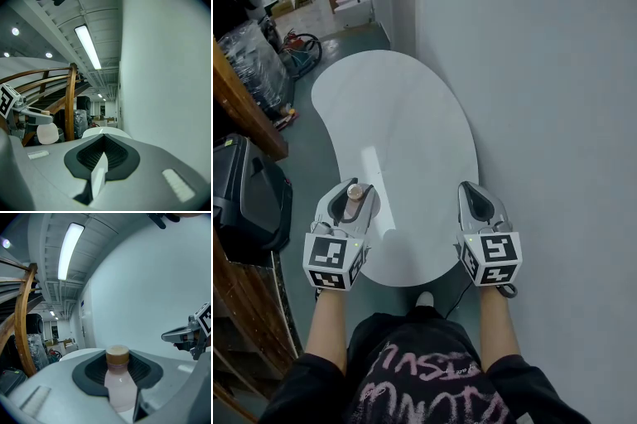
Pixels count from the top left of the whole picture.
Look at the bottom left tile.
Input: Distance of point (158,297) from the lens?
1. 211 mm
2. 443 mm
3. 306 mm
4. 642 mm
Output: 3
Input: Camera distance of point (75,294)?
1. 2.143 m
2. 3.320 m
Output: 1
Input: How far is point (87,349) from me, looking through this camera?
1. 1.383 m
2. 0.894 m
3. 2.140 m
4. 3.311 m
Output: 2
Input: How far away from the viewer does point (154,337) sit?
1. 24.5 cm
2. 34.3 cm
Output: 2
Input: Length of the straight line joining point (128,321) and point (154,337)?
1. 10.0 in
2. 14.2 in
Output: 1
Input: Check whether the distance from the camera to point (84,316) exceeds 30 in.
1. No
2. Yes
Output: 2
